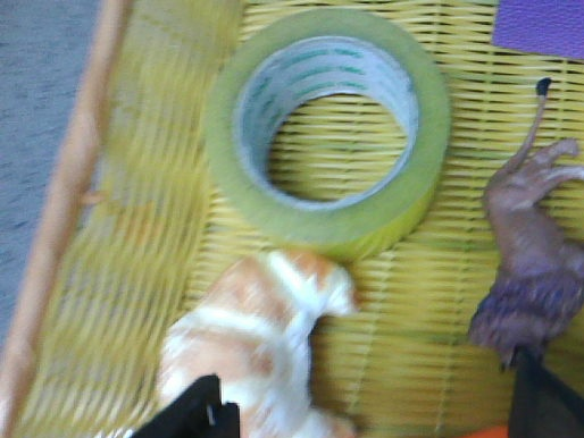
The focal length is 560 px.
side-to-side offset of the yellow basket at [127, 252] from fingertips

113 mm to the left to line up with the yellow basket.

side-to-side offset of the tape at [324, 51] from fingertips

21 mm to the left to line up with the tape.

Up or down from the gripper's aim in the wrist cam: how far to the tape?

Jog 70 mm up.

